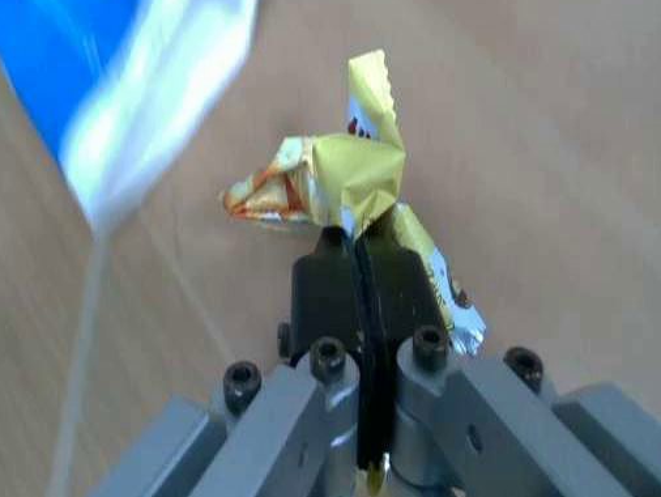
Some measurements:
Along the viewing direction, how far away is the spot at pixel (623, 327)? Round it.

About 18 centimeters

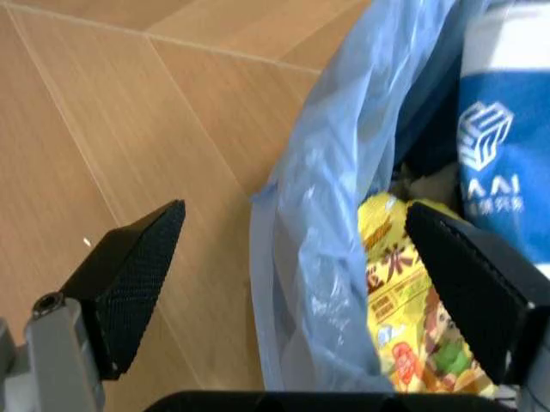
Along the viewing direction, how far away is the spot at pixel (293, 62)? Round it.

About 44 centimeters

